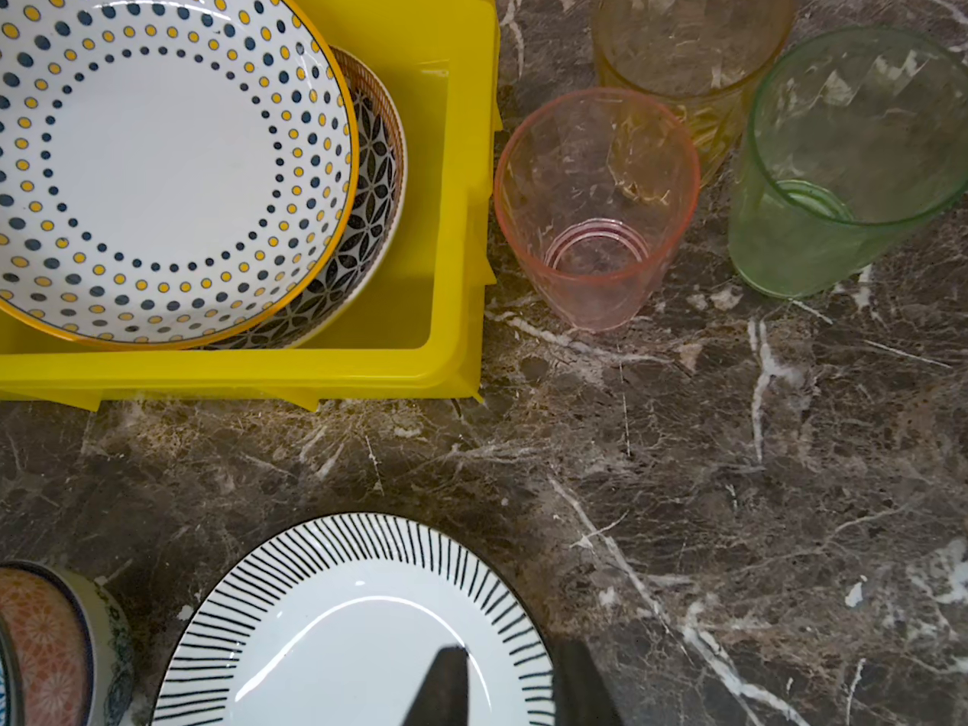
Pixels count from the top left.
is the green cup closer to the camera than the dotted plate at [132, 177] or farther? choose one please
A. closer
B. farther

A

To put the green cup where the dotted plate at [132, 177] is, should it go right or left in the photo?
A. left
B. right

A

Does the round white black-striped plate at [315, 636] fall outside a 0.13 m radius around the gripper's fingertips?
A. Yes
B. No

A

